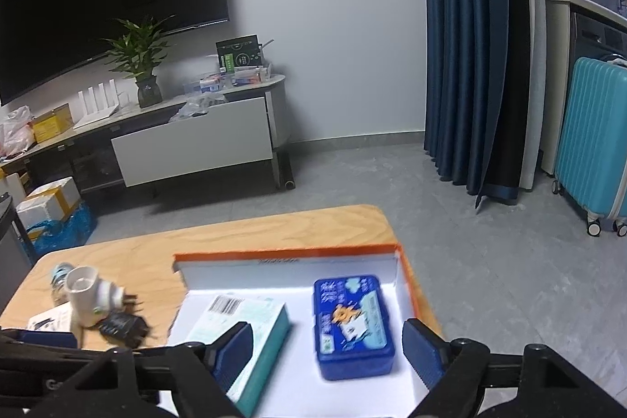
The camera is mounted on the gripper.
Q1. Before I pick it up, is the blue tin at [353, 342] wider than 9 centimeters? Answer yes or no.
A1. no

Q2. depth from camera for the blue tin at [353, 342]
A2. approx. 23.7 centimeters

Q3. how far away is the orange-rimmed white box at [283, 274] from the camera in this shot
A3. approx. 32.3 centimeters

